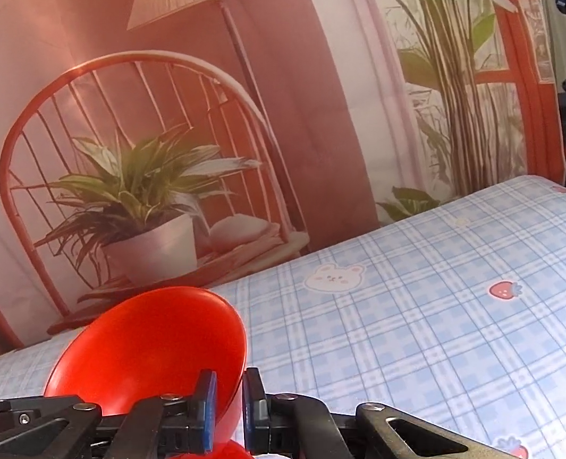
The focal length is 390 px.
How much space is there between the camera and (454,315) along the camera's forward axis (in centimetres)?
30.3

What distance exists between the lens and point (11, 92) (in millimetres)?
421

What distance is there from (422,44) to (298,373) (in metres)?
0.45

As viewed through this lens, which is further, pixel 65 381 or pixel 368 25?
pixel 368 25

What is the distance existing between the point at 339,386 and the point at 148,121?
389 millimetres

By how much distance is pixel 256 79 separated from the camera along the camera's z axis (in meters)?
0.48

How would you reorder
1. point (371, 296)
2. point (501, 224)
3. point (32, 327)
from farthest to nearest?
point (32, 327)
point (501, 224)
point (371, 296)

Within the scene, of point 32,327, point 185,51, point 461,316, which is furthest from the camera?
point 32,327

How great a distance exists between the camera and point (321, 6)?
449mm

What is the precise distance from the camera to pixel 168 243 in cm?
55.0

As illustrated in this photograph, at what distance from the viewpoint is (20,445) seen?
5.8 cm

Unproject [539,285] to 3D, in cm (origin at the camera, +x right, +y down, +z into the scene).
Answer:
(22.8, 4.0, 29.5)

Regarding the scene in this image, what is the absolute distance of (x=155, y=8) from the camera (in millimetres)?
418

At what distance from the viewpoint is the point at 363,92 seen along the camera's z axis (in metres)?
0.51

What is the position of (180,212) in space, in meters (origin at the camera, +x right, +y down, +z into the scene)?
(-0.141, -0.025, 0.538)

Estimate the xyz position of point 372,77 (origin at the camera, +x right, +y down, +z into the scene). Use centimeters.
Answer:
(12.4, -20.6, 50.0)

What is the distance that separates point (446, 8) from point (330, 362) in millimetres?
485

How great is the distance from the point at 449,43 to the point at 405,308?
38.7 cm

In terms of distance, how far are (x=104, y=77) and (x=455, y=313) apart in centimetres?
47.0

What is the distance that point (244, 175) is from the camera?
1.756 ft

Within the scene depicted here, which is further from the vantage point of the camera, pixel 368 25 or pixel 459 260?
pixel 368 25

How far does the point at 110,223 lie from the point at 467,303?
1.509ft

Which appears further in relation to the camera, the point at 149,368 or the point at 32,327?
the point at 32,327
